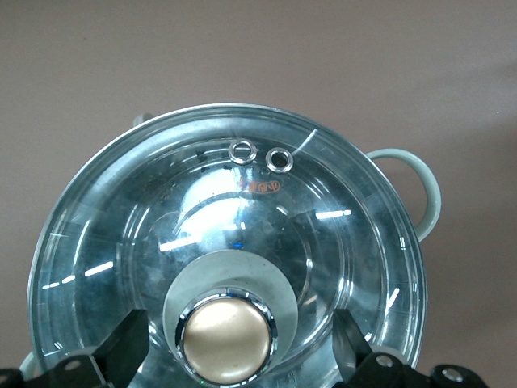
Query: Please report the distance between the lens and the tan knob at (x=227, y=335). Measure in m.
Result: 0.142
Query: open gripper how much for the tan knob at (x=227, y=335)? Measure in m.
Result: 0.039
